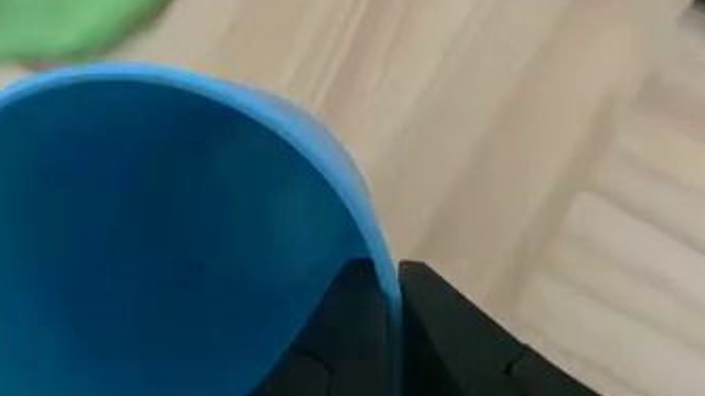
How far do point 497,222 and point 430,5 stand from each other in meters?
0.097

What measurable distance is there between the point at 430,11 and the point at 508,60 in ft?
0.129

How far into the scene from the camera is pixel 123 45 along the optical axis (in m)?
0.469

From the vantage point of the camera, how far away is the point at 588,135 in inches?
10.92

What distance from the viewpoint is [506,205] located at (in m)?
0.281

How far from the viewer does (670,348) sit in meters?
0.400

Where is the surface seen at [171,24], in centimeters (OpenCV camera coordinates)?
(-8.4, -8.0, 31.1)

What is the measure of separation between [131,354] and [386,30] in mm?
192

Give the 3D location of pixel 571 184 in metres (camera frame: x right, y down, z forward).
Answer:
(0.088, -0.006, 0.277)

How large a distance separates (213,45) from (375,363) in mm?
259

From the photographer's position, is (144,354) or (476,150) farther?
(476,150)

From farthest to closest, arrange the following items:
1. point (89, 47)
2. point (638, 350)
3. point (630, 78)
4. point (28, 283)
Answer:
1. point (89, 47)
2. point (638, 350)
3. point (630, 78)
4. point (28, 283)

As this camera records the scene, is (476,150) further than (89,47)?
No

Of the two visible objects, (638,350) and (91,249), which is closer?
(91,249)

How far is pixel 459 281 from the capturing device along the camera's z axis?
0.925 ft

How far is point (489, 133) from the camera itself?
0.284 m

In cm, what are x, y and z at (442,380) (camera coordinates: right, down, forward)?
(1.0, 1.9, 7.4)

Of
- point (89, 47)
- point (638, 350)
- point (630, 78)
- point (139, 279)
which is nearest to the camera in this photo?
point (139, 279)

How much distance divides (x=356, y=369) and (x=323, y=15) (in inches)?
9.86

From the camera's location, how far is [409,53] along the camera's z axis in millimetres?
293

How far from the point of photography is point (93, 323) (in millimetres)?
144

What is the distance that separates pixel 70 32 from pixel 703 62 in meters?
0.413

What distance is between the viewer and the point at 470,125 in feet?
0.939
